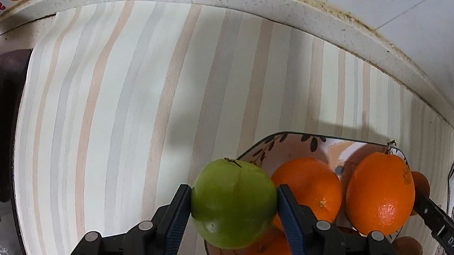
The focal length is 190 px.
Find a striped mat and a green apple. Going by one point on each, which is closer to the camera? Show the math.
Striped mat: at (121, 112), depth ≈ 15.8 cm
Green apple: at (231, 207), depth ≈ 9.3 cm
Compare the depths: 9.3 < 15.8
Closer to the camera: green apple
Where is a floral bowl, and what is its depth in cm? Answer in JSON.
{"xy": [257, 153], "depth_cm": 15.1}
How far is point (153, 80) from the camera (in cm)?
16.3
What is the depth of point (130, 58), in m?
0.160
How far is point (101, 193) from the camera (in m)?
0.152
